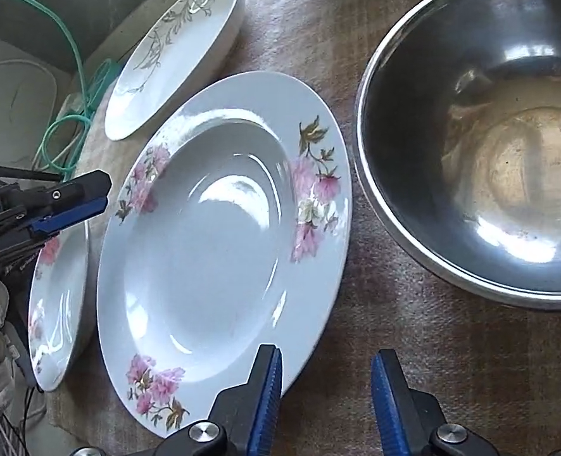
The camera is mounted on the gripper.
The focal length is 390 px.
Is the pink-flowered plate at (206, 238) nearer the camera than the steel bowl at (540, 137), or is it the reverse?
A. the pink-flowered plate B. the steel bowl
B. the steel bowl
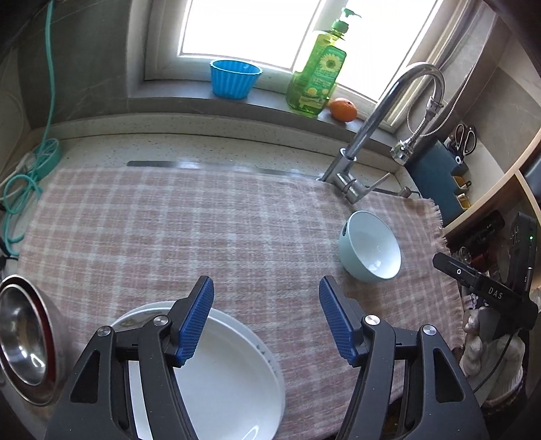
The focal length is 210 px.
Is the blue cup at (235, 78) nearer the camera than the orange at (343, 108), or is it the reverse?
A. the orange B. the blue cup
B. the blue cup
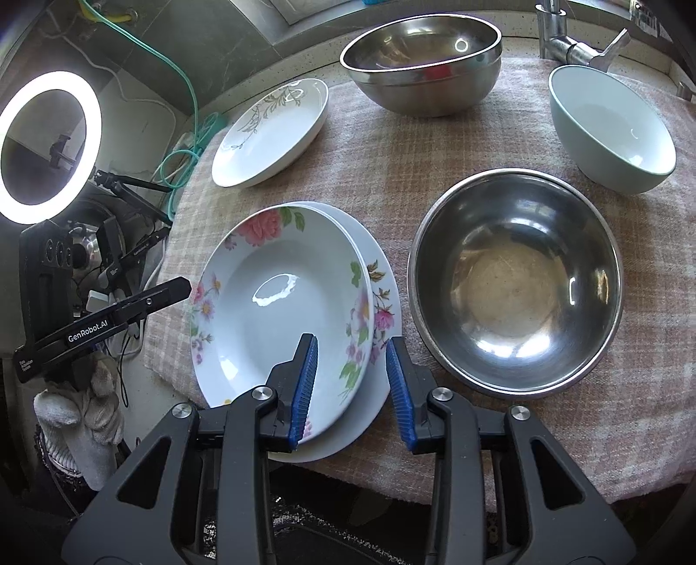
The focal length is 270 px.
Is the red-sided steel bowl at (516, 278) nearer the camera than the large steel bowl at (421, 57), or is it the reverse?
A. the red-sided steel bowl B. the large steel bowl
A. the red-sided steel bowl
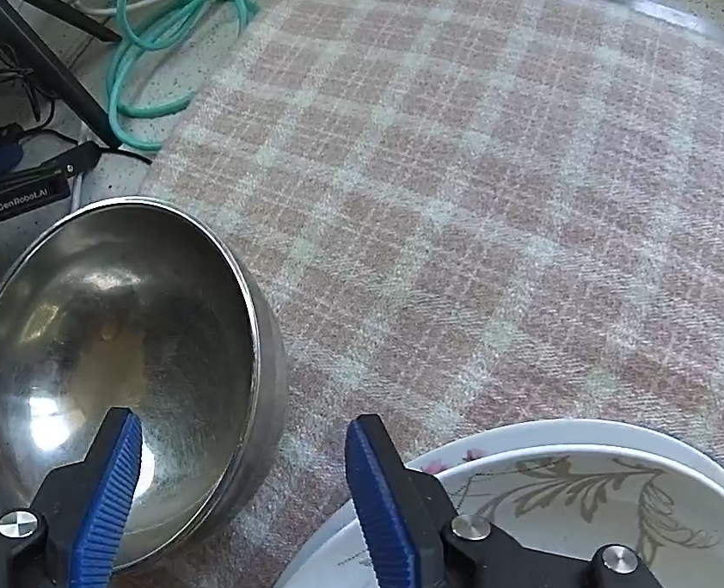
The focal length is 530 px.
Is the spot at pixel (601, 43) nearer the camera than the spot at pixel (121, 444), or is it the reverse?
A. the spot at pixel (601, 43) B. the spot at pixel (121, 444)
B. the spot at pixel (121, 444)
